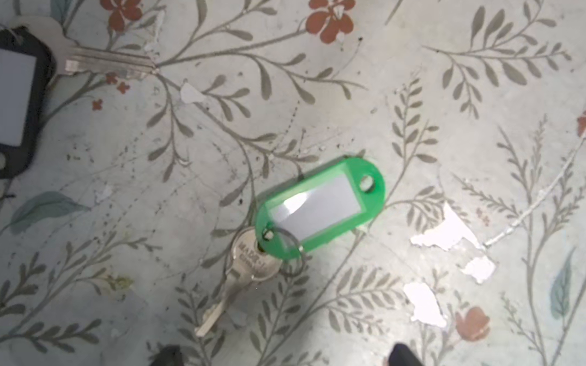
Q1. Could you check if the bright green tag at (320,206) is closer to the camera than 0.092m?
a: Yes b: No
A1. b

Q2. For this image, determine the depth of the white insert at (2,101).
a: 0.122m b: 0.087m
A2. a

Q3. What's the camera depth reading for the point at (356,160)?
a: 0.131m b: 0.063m
A3. a

Q4. Need depth of the point at (184,113) from the camera.
a: 0.900m b: 0.472m c: 0.130m d: 0.248m
A4. c

Q5. If I drew a straight line from the bright green tag at (320,206) to the white insert at (2,101), how long would it be?
a: 0.036m b: 0.064m c: 0.020m d: 0.115m
A5. d

Q6. what depth is the point at (179,169) at
a: 0.130m b: 0.078m
A6. a

